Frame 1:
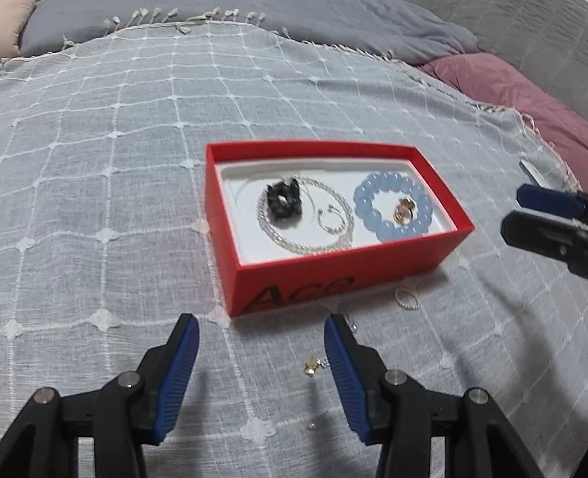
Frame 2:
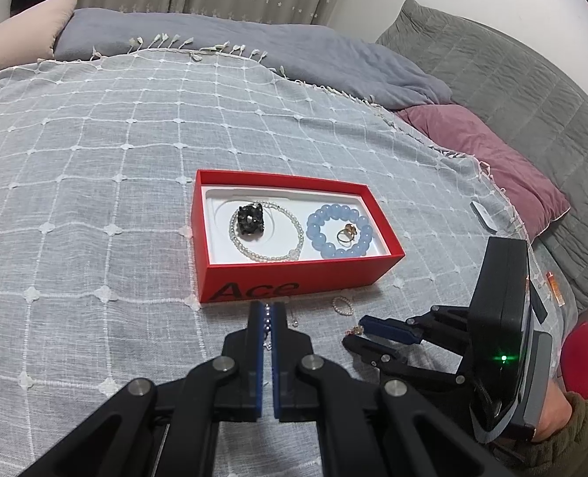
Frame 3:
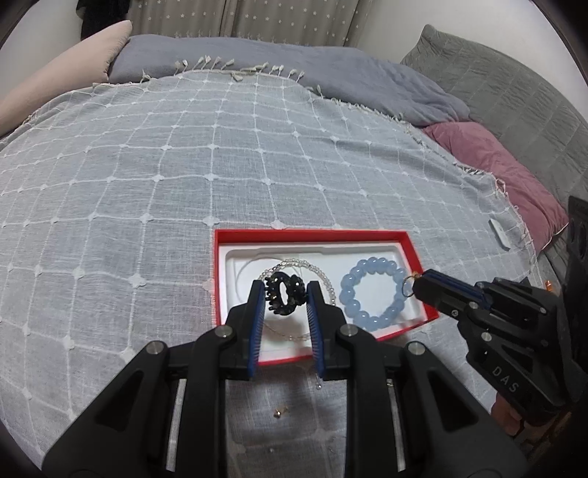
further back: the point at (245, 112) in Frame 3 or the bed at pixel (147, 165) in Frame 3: The point at (245, 112) in Frame 3.
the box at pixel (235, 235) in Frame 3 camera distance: 160 mm.
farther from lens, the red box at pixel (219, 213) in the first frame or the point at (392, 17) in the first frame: The point at (392, 17) in the first frame.
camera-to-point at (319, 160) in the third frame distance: 345 mm.
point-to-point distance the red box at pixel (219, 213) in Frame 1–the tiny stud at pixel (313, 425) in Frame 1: 128 mm.
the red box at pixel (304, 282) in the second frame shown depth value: 216 mm.
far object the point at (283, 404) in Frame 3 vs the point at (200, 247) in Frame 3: The point at (200, 247) in Frame 3.
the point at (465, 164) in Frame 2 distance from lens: 656 mm.
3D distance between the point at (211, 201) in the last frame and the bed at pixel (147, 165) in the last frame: 117 mm.
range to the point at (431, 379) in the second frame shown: 148 mm.
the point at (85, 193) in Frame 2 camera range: 209 mm.
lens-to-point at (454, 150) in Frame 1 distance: 407 mm.
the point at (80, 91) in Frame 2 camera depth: 325 mm.
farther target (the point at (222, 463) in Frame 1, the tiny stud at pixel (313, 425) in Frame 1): The tiny stud at pixel (313, 425) in Frame 1.
